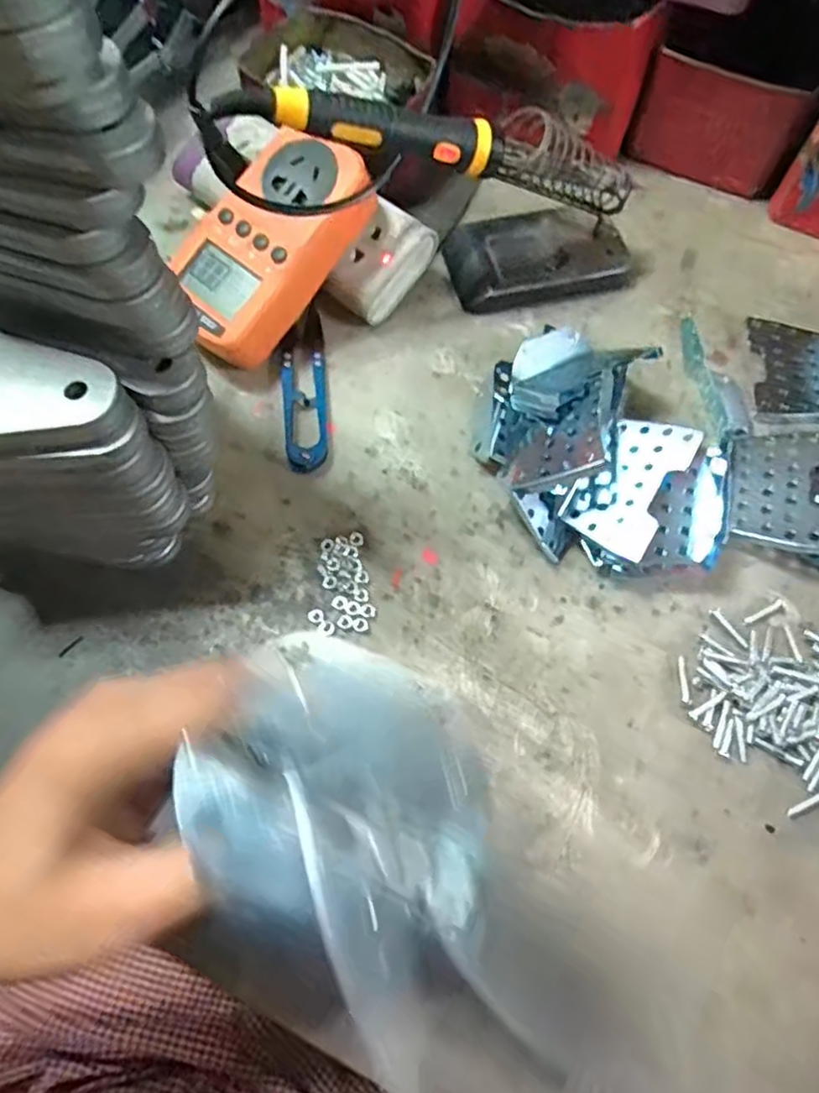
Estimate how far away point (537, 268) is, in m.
0.396
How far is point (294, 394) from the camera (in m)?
0.362
